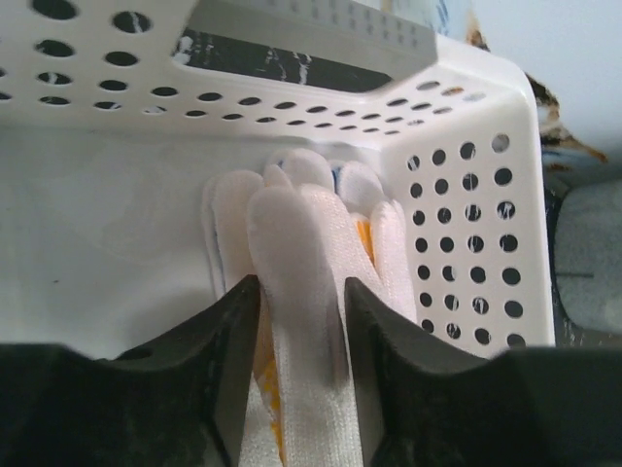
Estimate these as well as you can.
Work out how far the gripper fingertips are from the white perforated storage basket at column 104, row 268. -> Around 7.3 cm
